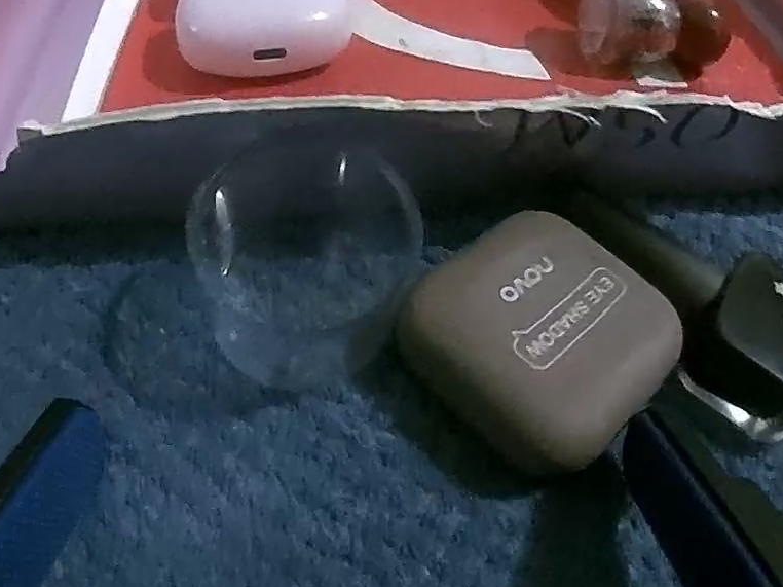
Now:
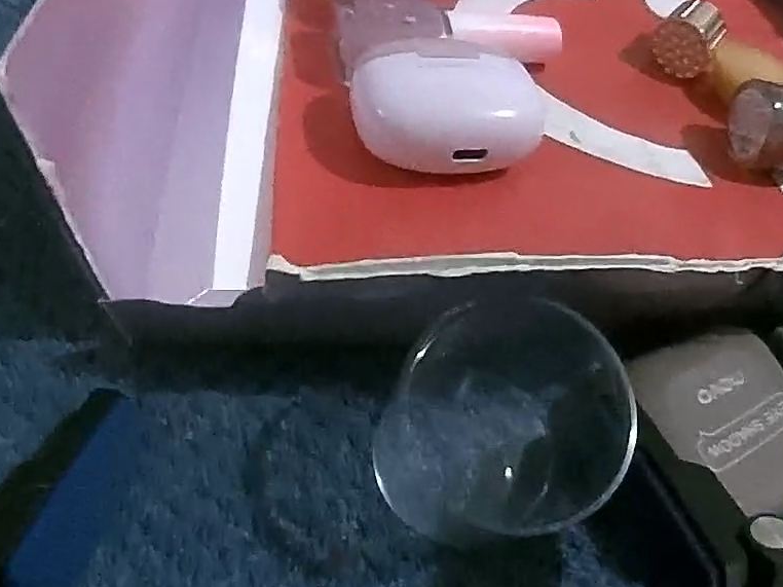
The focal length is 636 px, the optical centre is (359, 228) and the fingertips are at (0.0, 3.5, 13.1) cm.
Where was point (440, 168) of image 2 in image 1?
[248, 71]
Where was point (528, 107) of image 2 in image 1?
[337, 10]
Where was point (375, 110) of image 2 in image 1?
[189, 26]
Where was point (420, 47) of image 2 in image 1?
out of view
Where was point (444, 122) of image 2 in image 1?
[248, 29]
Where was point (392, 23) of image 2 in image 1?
out of view
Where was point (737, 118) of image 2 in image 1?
[584, 16]
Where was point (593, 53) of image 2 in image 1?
out of view
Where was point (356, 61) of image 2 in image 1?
out of view
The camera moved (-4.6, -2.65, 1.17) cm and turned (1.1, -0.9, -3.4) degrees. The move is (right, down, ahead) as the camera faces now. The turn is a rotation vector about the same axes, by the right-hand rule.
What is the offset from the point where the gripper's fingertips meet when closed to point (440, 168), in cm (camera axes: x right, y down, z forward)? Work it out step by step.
In image 1: (248, 71)
Lens distortion: small
Without the rotation = (248, 71) rotated by (-1.1, 0.9, 3.4) degrees = (268, 78)
Shift in x = 268 - 440 = -172 px
Pixels from centre = 268 - 359 = -91 px
Depth = (focal length * move right - pixels from centre * move ahead) / shift = (636 * (-4.6) - (-91) * 1.17) / (-172) = (-2925.6 - (-106.47)) / (-172) = -2819.13 / (-172) = 16.4 cm
Right of the camera = (x - centre x) * depth / focal length = (440 - 359) * 16.4 / 636 = 2.1 cm
Down from the camera = (y - centre y) * depth / focal length = (168 - 228) * 16.4 / 636 = -1.5 cm
Offset = (right, down, depth) - fingertips = (2.1, -1.5, 16.4) - (0.0, 3.5, 13.1) = (2.1, -5.0, 3.3) cm
Between the fingers? no
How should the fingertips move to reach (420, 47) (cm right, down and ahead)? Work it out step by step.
In image 1: out of view, so can't triangulate
Depth by eye ~ 16.9 cm
Right of the camera = (x - centre x) * depth / focal length = (420 - 359) * 16.9 / 636 = 1.6 cm
Down from the camera = (y - centre y) * depth / focal length = (47 - 228) * 16.9 / 636 = -4.8 cm
Offset = (right, down, depth) - fingertips = (1.6, -4.8, 16.9) - (0.0, 3.5, 13.1) = (1.6, -8.3, 3.8) cm
Between the fingers? no
